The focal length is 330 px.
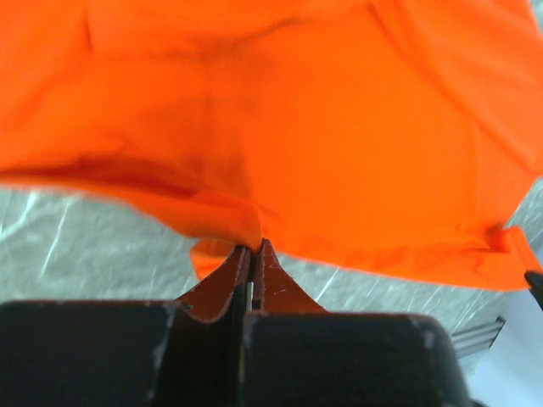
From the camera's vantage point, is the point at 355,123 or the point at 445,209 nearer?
the point at 355,123

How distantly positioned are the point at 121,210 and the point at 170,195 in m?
0.036

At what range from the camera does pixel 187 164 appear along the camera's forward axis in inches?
9.07

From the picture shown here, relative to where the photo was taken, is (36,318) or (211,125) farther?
(211,125)

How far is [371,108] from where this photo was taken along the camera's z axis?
11.13 inches

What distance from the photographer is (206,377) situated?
0.055 metres

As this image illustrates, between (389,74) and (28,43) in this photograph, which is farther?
(389,74)

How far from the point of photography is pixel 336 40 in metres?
0.244

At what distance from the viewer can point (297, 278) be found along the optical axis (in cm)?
33.8

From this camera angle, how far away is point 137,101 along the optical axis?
0.201 meters

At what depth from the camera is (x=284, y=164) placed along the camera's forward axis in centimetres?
26.7

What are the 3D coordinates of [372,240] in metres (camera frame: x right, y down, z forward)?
(0.108, 0.037, 0.354)

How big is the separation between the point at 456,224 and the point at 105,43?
0.416 metres

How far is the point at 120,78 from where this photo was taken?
0.193 meters

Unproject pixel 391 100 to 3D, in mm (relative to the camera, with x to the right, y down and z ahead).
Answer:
(106, -92, 289)

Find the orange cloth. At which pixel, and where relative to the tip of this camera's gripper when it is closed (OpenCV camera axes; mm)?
(322, 145), offset (50, -68, 127)

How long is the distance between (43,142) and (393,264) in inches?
13.69

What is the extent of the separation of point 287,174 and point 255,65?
0.087 metres
